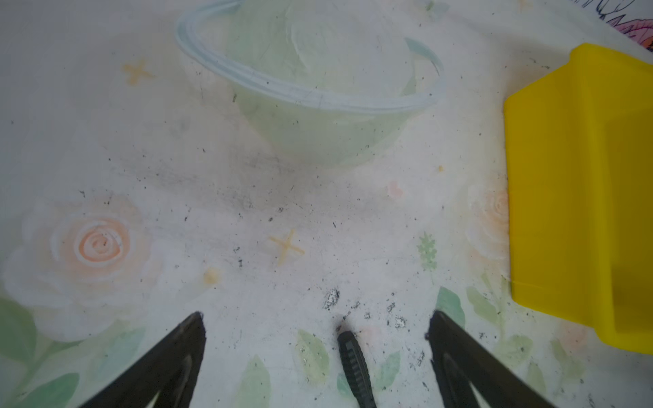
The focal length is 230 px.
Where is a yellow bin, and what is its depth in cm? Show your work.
Pixel: (579, 119)
Endpoints: (578, 47), (578, 322)
Span in pixels = 322 - 47 = 275 px
Real span ≈ 22.1 cm
Distance = focal length × real span / span in pixels = 230 × 22.1 / 275 = 18.5 cm
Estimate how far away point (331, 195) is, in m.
0.216
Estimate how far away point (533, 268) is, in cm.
22.3
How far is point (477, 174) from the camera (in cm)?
25.5
